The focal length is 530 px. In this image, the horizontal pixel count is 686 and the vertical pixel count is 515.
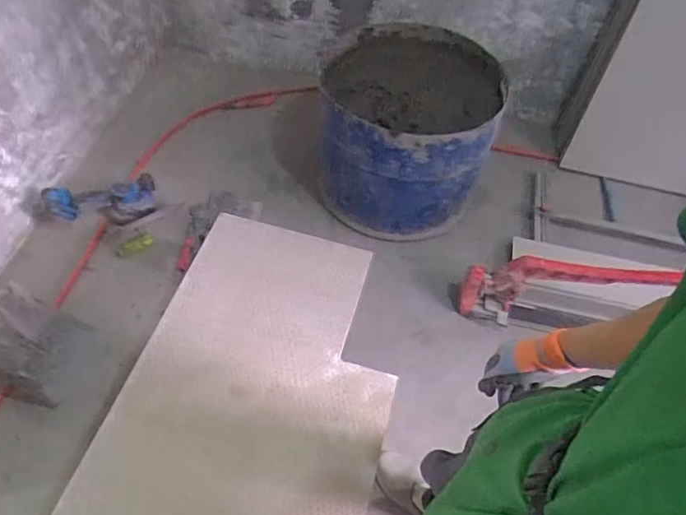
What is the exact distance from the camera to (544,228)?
1.59 metres

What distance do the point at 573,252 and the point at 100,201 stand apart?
4.739 feet

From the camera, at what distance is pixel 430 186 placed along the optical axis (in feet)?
5.02

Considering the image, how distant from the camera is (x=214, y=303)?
115.6 cm

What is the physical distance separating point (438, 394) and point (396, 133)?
69.9cm

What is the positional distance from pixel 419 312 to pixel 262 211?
0.61m

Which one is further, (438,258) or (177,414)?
(438,258)

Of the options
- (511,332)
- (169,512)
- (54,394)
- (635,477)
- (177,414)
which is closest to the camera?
(635,477)

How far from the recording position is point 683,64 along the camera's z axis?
5.328ft

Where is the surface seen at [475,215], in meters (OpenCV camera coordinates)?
(0.439, -0.136, 1.758)

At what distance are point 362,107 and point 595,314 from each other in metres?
0.90

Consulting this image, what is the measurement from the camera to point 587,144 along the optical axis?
1.81 meters

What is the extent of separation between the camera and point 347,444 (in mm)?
996

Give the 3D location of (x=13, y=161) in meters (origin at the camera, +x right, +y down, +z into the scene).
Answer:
(-0.926, -0.268, 1.516)

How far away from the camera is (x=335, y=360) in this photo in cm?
109.5

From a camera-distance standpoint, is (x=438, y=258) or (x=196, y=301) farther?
(x=438, y=258)

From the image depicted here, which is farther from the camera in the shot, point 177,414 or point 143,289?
point 143,289

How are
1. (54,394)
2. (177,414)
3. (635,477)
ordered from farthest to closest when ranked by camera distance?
(54,394) → (177,414) → (635,477)

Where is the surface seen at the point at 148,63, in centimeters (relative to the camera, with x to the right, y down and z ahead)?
(-75.1, -74.7, 208.8)

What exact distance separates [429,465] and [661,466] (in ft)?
2.25

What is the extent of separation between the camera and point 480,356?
1495mm

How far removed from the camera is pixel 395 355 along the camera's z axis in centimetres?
149.5

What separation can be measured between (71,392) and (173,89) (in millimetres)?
1304
